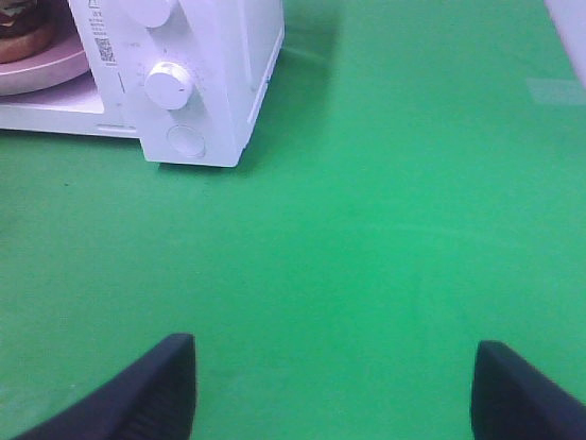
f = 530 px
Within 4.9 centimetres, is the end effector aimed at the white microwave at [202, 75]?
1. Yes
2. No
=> 2.
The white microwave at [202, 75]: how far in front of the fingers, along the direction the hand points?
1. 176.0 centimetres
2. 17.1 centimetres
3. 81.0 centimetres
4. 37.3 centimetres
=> 4.
